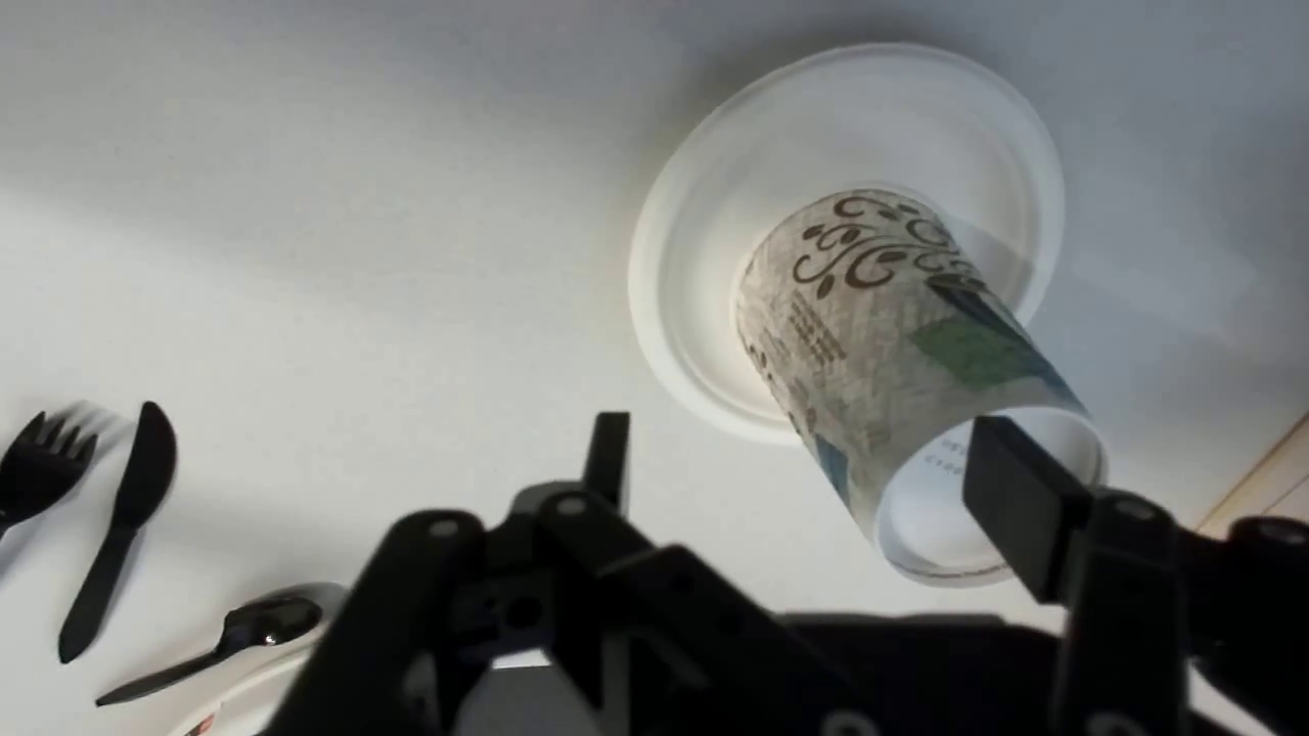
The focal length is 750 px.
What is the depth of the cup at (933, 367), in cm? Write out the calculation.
True size ≈ 6.6 cm
Edge pixels: (815, 459), (1009, 310)
Size in the image = sqrt((1009 - 815)^2 + (459 - 310)^2) = 245 px
Distance = focal length * true size / size in the image = 750 * 6.6 / 245 = 20.2 cm
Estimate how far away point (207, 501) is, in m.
0.301
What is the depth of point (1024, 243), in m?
0.272
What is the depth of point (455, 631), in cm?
10.4
